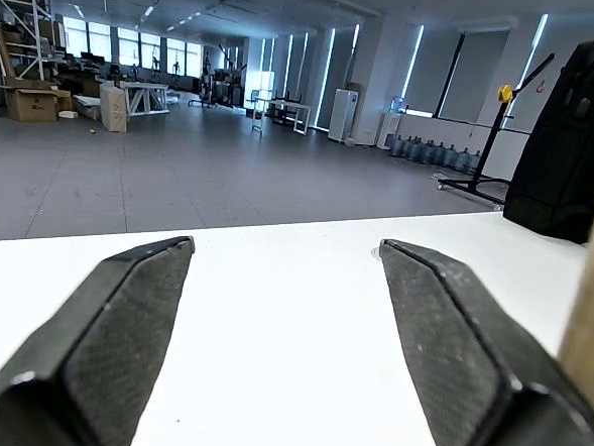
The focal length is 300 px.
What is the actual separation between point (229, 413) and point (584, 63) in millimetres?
894

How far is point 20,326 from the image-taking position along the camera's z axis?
24.4cm

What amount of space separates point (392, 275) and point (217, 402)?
18.3 cm

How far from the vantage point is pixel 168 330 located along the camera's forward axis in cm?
8.4

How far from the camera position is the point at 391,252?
93 mm

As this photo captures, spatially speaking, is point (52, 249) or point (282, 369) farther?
point (52, 249)

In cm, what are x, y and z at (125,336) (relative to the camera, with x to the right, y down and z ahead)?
(-3.6, 2.4, 6.3)

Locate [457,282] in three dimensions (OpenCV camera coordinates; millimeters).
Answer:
(34, 13, 66)

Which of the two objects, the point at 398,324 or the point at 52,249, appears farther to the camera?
the point at 52,249

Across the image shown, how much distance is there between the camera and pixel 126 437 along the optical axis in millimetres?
62

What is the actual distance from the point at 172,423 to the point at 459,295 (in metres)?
0.21

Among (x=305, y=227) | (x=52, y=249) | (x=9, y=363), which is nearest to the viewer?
(x=9, y=363)

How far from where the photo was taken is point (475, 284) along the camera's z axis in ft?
0.21

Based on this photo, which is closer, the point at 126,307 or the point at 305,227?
the point at 126,307

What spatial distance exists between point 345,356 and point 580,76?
0.77 metres

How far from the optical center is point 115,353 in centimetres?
6.0

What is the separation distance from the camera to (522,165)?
29.33 inches

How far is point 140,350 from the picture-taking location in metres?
0.07

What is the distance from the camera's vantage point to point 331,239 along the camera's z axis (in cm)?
49.5

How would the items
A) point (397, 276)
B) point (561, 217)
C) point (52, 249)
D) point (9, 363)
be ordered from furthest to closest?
point (561, 217), point (52, 249), point (397, 276), point (9, 363)

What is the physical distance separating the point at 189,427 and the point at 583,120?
33.19 inches

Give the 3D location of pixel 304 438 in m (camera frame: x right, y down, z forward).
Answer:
(0.005, 0.142, 0.199)
